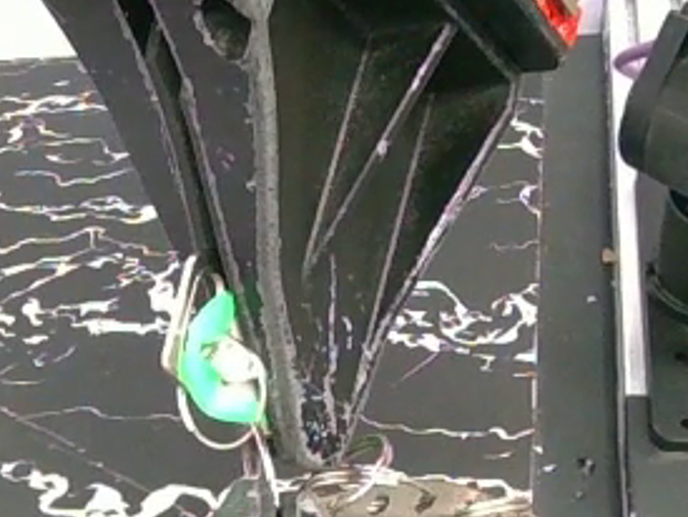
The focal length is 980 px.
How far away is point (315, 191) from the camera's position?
16.0 centimetres

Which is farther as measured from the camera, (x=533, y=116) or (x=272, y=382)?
(x=533, y=116)

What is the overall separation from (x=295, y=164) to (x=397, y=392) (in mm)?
342

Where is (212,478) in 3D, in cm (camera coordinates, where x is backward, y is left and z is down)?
(-46.0, 6.4, 10.6)

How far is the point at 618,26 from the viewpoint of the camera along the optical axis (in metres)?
0.697

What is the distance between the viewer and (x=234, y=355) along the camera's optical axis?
0.525 ft

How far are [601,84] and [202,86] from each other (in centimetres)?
55.6

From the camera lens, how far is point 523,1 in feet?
0.532

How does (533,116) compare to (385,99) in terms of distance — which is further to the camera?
(533,116)

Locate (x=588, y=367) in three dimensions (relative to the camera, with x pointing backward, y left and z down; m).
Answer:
(-0.491, -0.122, 0.055)

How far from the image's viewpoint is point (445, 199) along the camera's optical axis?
0.182 m

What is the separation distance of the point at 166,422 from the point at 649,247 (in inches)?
10.64

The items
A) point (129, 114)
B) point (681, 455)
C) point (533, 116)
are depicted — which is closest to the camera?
point (129, 114)

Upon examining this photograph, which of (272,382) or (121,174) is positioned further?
(121,174)

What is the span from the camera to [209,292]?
162 millimetres

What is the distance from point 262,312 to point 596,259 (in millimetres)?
416

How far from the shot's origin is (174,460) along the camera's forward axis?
0.470 m

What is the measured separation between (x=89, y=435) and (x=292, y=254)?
1.193 ft

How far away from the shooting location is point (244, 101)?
14.2 cm

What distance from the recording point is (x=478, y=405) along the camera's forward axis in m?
0.474

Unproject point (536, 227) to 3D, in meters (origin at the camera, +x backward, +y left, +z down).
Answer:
(-0.563, -0.107, -0.016)

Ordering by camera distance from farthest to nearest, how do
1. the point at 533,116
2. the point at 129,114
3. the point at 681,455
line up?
the point at 533,116 → the point at 681,455 → the point at 129,114
